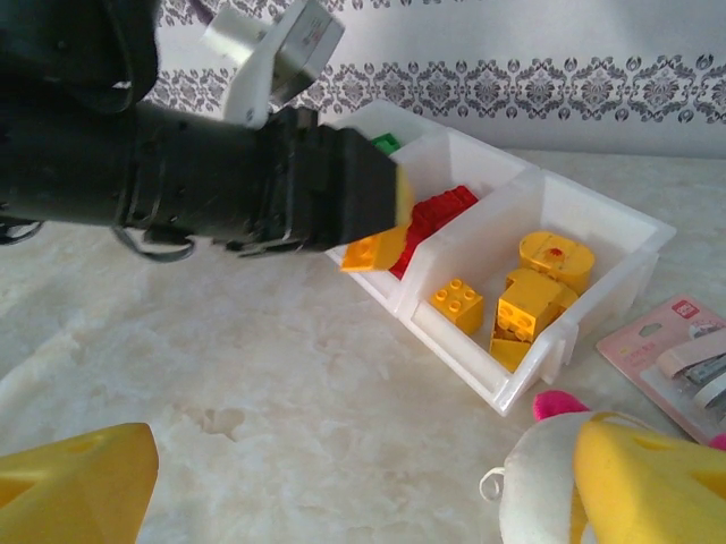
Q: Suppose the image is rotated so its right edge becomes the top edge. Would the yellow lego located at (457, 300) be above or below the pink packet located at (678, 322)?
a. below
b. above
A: a
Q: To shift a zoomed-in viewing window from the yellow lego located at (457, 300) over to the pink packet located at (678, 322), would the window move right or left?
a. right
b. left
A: a
